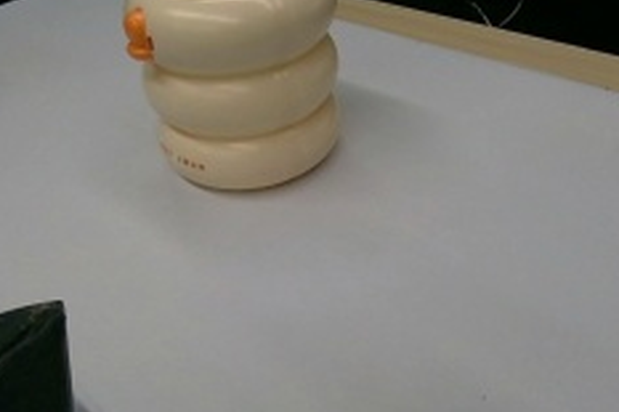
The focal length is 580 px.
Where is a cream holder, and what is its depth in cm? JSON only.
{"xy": [229, 17], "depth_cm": 24.4}
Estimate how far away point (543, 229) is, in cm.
26.9
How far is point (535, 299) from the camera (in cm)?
23.8
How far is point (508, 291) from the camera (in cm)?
24.3
